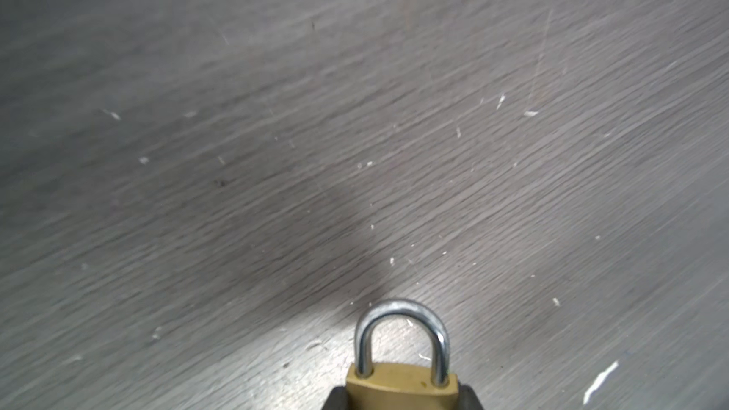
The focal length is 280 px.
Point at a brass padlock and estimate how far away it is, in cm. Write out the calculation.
Position in the image: (401, 396)
Edge pixels: (349, 371), (457, 381)
Size in pixels = sqrt((457 - 349)^2 + (381 - 371)^2) = 108 px
Actual size ≈ 3.5 cm
Depth = focal length * actual size / size in pixels = 280 * 3.5 / 108 = 9.1 cm
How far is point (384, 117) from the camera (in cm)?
11.9
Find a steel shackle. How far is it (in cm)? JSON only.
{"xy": [390, 308], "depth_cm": 8.8}
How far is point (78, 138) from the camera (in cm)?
9.1
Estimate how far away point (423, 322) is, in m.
0.085
